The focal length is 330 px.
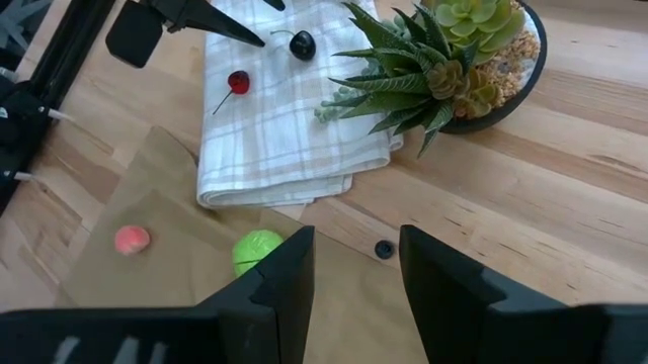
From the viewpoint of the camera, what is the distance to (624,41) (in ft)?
0.78

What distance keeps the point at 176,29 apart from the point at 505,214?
0.29 m

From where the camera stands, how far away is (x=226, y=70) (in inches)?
14.18

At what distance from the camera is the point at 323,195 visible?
30.0 centimetres

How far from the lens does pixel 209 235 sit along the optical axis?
33.9 cm

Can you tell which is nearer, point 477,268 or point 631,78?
point 477,268

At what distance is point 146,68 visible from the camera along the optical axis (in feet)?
1.48

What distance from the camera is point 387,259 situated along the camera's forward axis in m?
0.27

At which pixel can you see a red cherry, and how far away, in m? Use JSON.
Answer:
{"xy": [240, 82], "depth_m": 0.337}

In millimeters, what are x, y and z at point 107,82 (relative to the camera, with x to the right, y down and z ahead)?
(-323, -147, 478)

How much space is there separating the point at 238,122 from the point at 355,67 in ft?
0.43

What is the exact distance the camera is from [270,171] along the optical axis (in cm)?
30.8

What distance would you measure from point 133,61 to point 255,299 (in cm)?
24.5

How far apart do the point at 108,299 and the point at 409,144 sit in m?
0.38

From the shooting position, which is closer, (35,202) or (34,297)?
(34,297)

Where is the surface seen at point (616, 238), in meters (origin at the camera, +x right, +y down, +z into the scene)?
(0.192, 0.037, 0.217)

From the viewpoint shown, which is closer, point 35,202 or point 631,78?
point 631,78

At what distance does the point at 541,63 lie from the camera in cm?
20.5
